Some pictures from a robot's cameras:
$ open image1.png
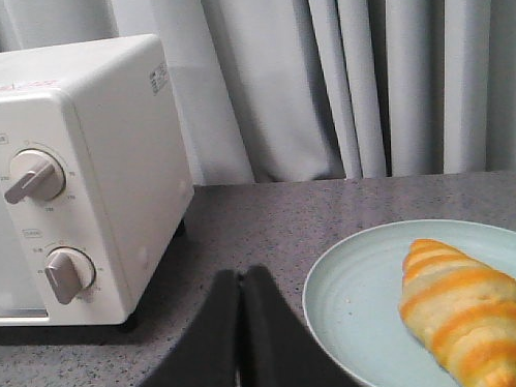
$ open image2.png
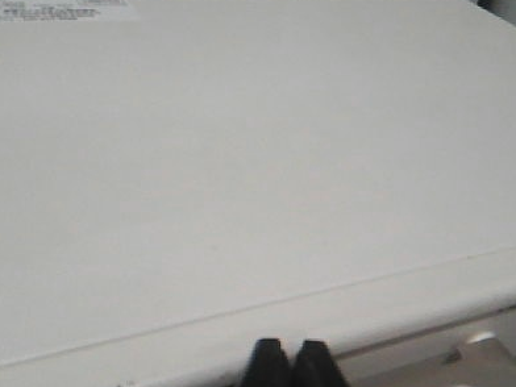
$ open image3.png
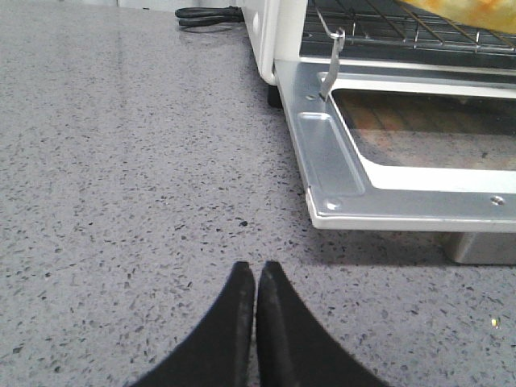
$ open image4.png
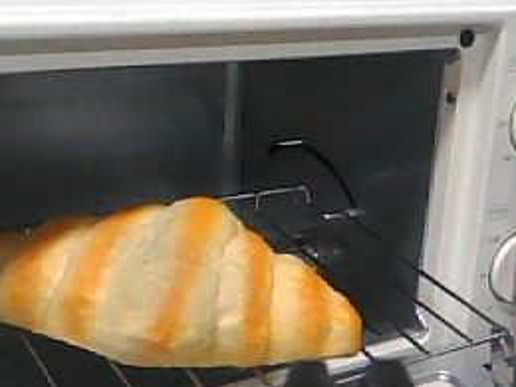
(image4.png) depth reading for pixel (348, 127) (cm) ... 51.1
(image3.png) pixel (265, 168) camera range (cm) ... 24.6
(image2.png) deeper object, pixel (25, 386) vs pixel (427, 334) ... pixel (427, 334)
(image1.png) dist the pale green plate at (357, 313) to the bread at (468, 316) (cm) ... 9.3
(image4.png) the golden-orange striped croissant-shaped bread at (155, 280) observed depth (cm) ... 35.1
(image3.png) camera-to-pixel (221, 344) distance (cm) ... 7.2
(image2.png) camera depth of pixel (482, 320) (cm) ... 13.5
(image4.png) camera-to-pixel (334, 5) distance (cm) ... 36.9
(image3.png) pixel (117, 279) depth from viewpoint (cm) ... 17.1
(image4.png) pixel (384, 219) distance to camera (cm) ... 49.2
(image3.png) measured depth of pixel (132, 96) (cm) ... 31.8
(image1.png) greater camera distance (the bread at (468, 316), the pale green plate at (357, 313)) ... pale green plate
